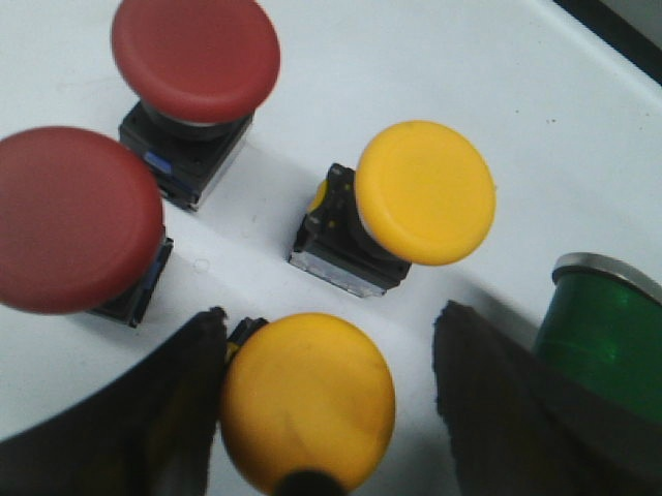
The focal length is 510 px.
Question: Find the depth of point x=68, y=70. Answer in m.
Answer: It's 0.184 m away.

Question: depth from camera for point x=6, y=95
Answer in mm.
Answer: I'd say 176 mm.

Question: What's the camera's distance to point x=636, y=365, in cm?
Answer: Maybe 13.9 cm.

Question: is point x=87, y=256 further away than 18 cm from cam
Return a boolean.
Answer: false

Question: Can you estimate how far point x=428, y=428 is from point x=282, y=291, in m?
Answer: ~0.075 m

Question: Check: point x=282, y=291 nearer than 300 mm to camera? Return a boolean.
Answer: true

